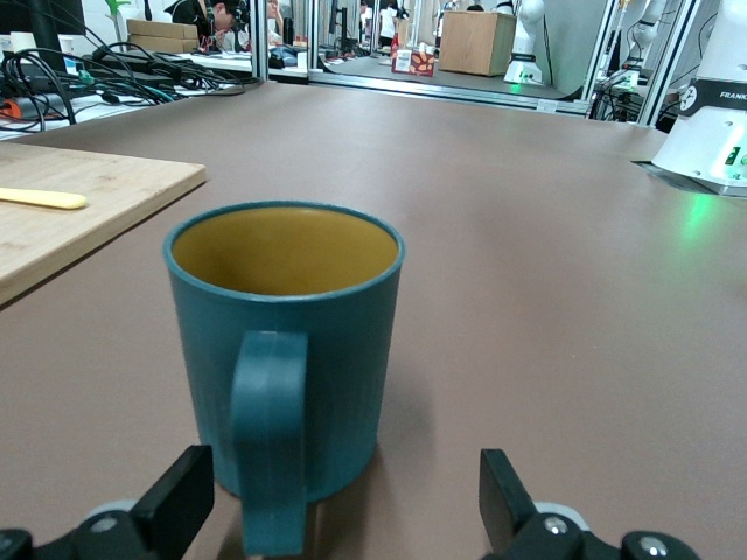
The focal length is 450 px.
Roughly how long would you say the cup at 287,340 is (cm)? 11.9
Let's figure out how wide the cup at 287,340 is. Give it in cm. 6.9
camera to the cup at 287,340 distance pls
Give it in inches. 4.9
